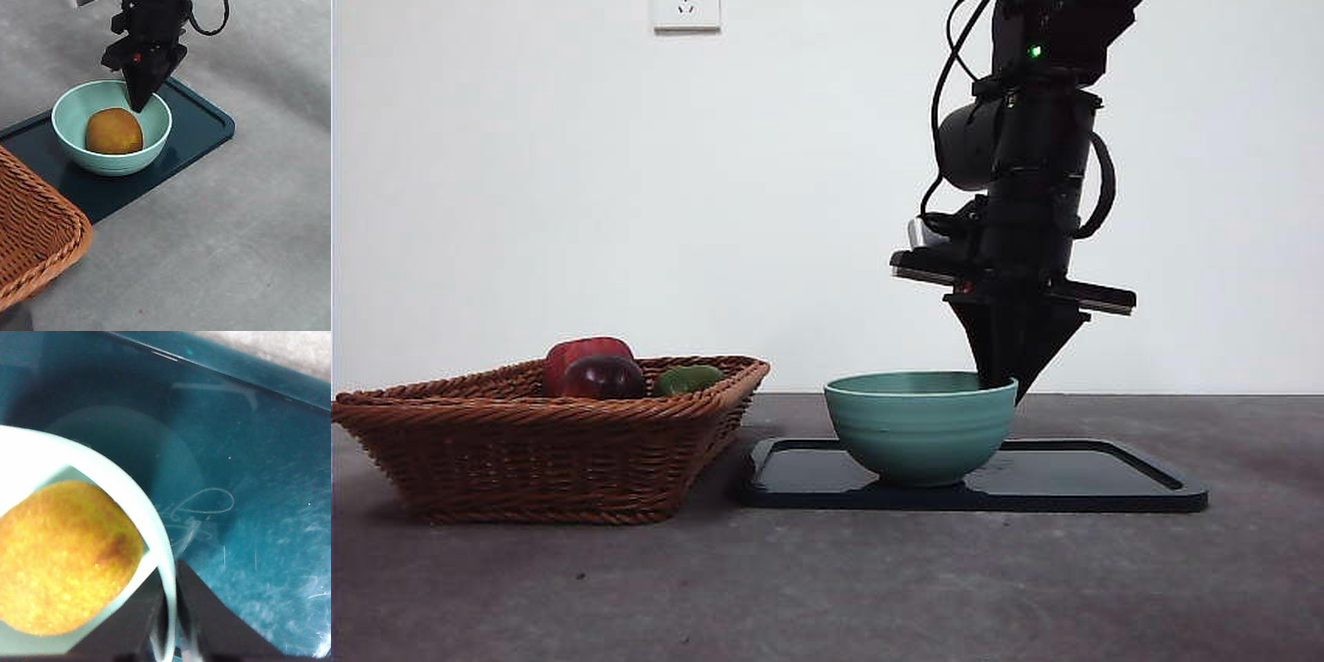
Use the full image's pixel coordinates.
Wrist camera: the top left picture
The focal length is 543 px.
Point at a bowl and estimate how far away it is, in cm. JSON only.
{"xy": [72, 130], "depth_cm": 59.3}
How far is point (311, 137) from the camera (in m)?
0.69
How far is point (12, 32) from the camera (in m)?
0.75
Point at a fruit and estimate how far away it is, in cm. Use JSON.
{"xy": [113, 132], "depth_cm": 56.3}
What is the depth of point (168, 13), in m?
0.54
